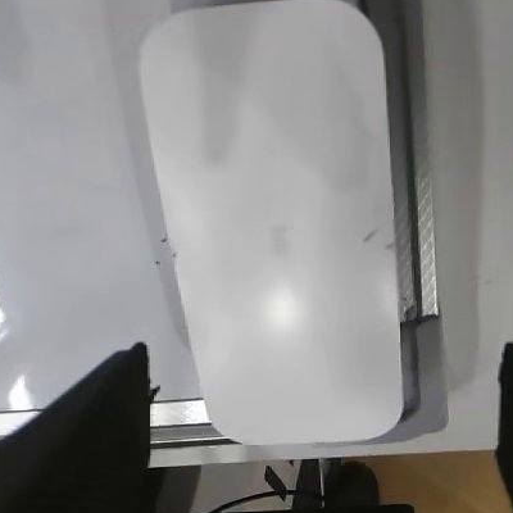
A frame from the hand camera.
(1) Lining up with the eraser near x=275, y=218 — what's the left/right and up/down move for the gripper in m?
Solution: left: 0.011 / up: 0.013
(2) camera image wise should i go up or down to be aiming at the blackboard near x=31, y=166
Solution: up
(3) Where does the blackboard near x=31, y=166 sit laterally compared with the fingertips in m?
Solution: left: 0.089
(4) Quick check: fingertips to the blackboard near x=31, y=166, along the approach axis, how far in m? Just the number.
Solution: 0.096
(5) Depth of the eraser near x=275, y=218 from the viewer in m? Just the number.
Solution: 0.168
